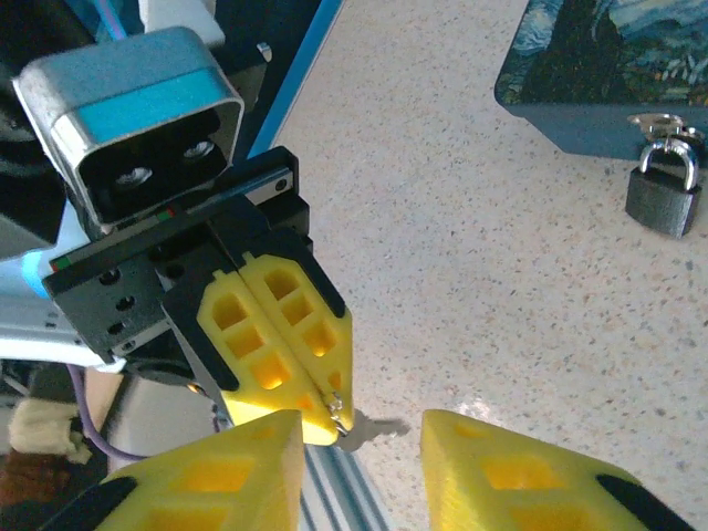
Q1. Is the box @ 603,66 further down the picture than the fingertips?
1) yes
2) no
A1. 2) no

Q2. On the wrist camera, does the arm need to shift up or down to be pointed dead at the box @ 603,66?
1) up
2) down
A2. 1) up

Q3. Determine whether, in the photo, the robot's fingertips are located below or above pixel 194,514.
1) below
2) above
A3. 2) above

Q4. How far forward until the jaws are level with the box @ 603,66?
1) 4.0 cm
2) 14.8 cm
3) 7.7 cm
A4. 2) 14.8 cm

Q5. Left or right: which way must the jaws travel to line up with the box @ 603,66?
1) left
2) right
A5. 2) right

